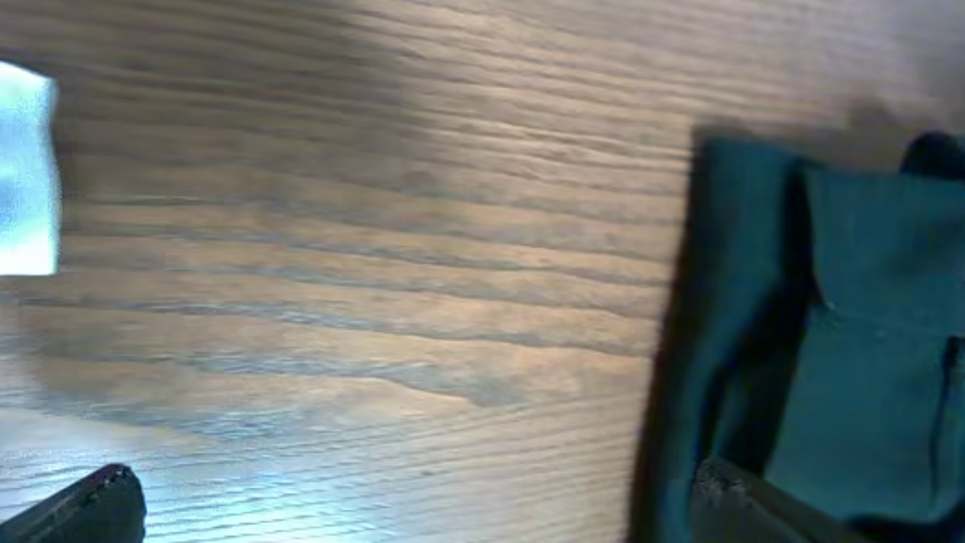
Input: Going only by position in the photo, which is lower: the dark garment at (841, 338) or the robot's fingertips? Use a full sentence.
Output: In the photo, the robot's fingertips appear lower than the dark garment at (841, 338).
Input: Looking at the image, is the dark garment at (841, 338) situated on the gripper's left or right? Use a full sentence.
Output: For alignment with the dark garment at (841, 338), the direction of travel is right.
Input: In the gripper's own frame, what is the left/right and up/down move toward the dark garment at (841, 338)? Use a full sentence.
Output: The alignment correction needed for the dark garment at (841, 338) in the gripper's frame is 151 mm to the right and 35 mm down.
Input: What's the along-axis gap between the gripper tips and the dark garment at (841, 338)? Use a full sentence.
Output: Along where the gripper points, the separation between its tips and the dark garment at (841, 338) is 103 mm.
